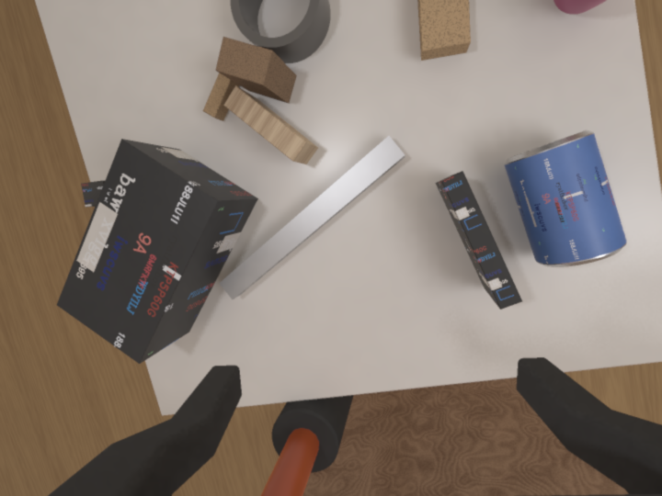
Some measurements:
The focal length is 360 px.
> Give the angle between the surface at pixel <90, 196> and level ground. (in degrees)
~0 deg.
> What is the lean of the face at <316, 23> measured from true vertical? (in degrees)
~1 deg.
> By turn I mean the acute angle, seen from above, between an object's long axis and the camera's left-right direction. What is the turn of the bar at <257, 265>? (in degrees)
~40 deg.
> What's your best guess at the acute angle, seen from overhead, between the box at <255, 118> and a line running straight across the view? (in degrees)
~38 deg.
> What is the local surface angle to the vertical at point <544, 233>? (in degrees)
~37 deg.
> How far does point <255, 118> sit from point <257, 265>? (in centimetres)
~16.8 centimeters.
